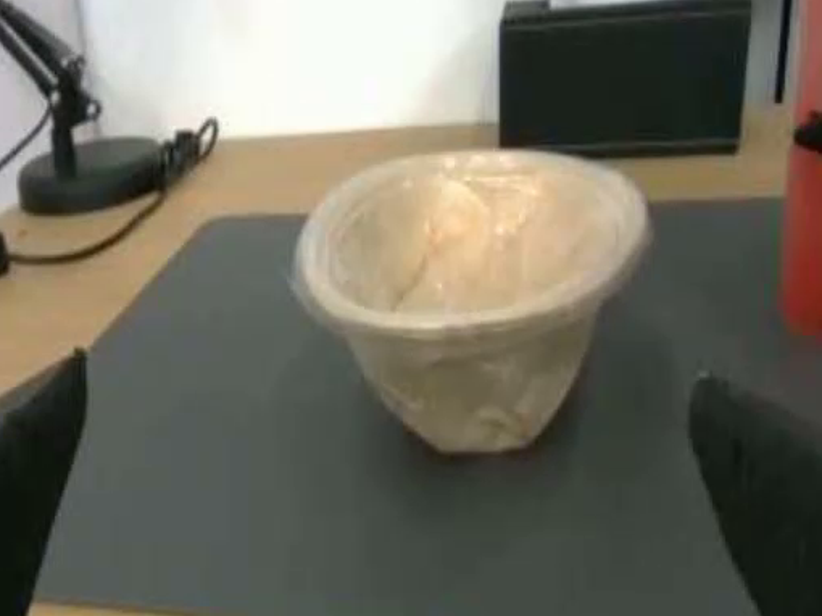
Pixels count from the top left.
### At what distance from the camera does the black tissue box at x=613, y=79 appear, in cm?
Estimated at 65.5 cm.

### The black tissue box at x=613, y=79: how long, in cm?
My estimate is 19.6 cm.

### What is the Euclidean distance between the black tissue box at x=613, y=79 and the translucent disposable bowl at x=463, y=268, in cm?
Approximately 33.1 cm.

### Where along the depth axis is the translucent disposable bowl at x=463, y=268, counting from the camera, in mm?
It's roughly 413 mm from the lens.

